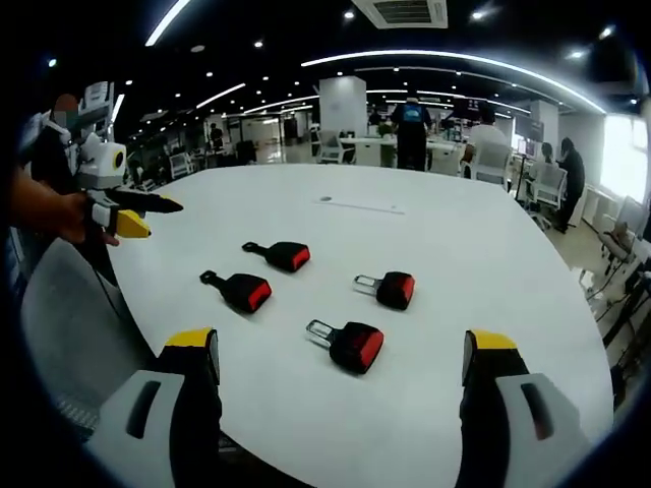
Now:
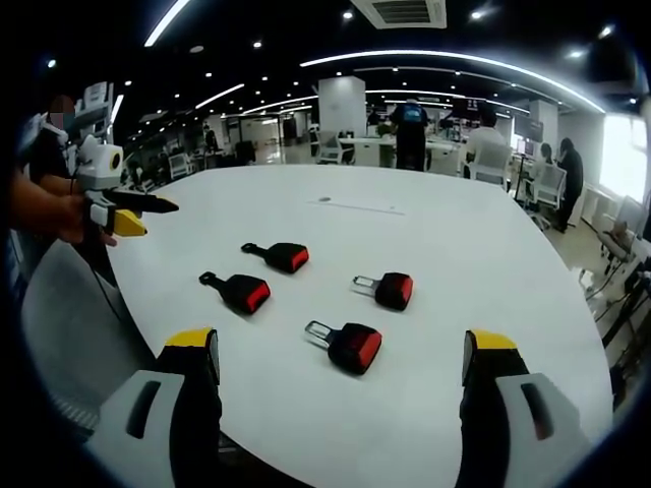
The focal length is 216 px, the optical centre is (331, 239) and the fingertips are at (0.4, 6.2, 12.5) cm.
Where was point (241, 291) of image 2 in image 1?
[242, 290]
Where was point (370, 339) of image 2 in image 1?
[372, 338]
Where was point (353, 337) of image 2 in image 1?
[355, 336]
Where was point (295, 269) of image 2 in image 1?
[296, 268]
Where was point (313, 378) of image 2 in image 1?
[314, 378]
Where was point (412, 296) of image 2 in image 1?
[414, 295]
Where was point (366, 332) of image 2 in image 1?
[368, 332]
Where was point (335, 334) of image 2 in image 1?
[336, 334]
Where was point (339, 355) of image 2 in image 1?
[341, 354]
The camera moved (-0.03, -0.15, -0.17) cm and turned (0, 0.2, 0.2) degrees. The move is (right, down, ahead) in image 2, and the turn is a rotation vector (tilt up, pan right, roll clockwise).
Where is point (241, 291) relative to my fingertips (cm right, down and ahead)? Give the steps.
Same point in image 1: (242, 290)
Lens distortion: small
With the camera's turn undone = (242, 290) rotated by (0, -0.2, -0.2) degrees = (241, 290)
Parallax in y = 290 - 291 = -1 px, too small to triangulate
Depth by eye: about 29.2 cm
Right of the camera: about -13.3 cm
Down from the camera: about 7.6 cm
From the fingertips = (right, down, depth) - fingertips = (-13.3, 7.6, 29.2) - (0.4, 6.2, 12.5) = (-13.7, 1.4, 16.7) cm
Is that point where the fingertips would close? no
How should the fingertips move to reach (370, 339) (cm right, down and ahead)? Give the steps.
Same point in image 1: (372, 338)
Lens distortion: small
With the camera's turn undone = (372, 338) rotated by (0, -0.2, -0.2) degrees = (372, 338)
Parallax in x = 372 - 370 = 2 px, too small to triangulate
Depth by eye: about 22.1 cm
Right of the camera: about 4.3 cm
Down from the camera: about 11.1 cm
From the fingertips = (right, down, depth) - fingertips = (4.3, 11.1, 22.1) - (0.4, 6.2, 12.5) = (3.9, 4.9, 9.6) cm
Is that point where the fingertips would close? no
